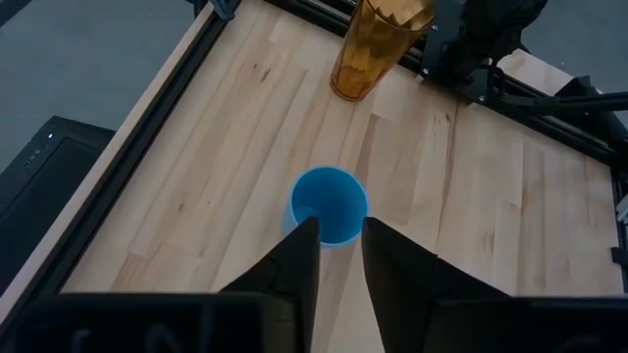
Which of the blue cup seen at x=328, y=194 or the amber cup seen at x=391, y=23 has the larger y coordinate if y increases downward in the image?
The blue cup

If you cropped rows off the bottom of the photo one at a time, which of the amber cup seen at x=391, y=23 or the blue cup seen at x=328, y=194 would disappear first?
The blue cup

